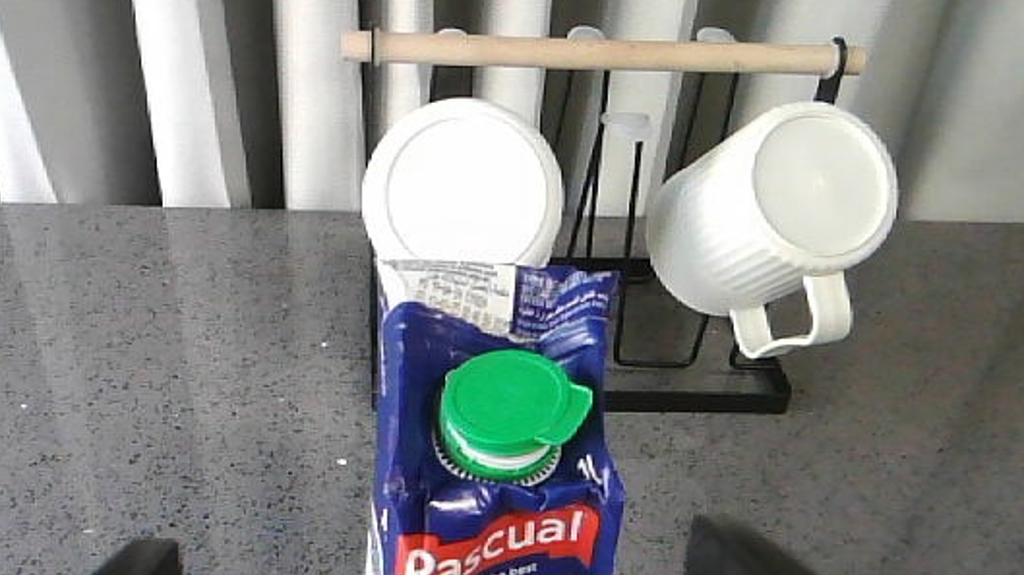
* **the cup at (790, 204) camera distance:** 40.4 centimeters
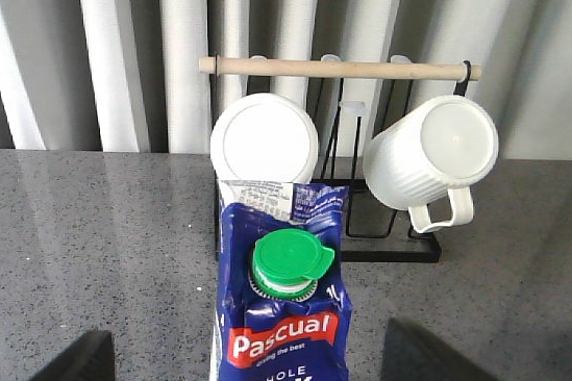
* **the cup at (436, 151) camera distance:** 40.3 centimeters
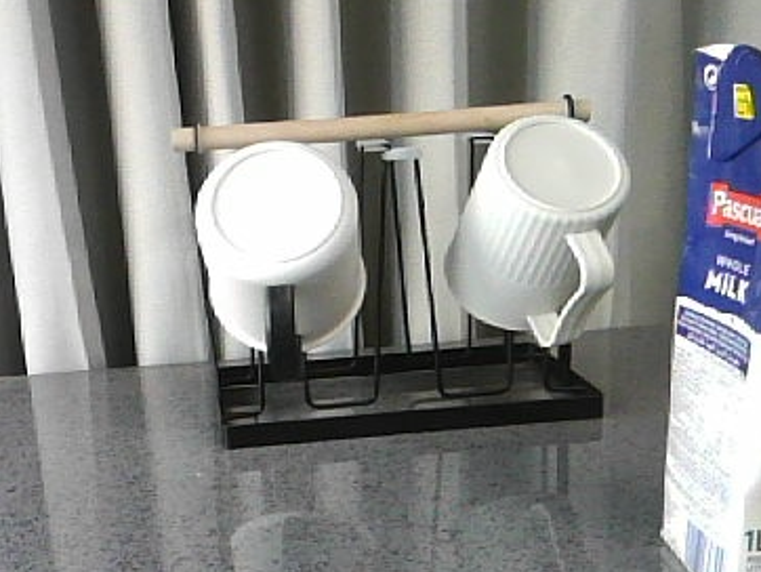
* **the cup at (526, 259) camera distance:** 54.8 centimeters
